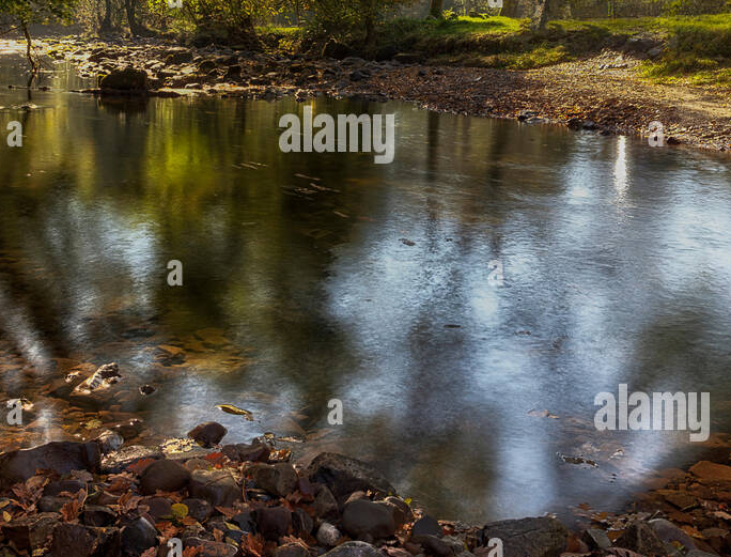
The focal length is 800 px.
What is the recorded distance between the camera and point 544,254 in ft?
28.1

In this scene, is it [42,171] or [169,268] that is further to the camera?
[42,171]

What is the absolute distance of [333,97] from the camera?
23542 millimetres

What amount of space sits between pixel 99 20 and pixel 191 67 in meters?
42.3

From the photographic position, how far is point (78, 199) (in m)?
10.5

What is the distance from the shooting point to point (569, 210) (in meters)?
10.5

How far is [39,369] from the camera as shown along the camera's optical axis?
17.8 feet

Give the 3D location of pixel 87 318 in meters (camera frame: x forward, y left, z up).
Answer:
(6.39, 2.22, -0.31)

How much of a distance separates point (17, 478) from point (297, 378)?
208 centimetres

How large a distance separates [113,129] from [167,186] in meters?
6.12

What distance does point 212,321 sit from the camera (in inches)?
255

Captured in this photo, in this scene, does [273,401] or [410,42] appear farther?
[410,42]

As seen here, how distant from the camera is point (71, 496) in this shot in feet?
12.2

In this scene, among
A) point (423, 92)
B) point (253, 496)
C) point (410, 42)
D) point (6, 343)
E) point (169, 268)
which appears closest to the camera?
point (253, 496)

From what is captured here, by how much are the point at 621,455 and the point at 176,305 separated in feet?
12.4

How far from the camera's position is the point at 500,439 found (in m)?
4.78

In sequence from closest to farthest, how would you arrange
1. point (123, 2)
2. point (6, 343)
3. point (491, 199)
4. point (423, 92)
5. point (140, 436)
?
point (140, 436) → point (6, 343) → point (491, 199) → point (423, 92) → point (123, 2)

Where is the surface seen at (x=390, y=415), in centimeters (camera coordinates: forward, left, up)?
(503, -15, -82)

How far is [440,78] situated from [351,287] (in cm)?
2031

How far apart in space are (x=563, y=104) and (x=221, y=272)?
15.2 metres

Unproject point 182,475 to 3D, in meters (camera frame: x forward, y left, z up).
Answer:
(3.82, 0.85, -0.90)

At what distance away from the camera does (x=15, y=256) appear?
7.91 metres

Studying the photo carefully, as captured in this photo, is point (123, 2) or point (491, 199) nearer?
point (491, 199)
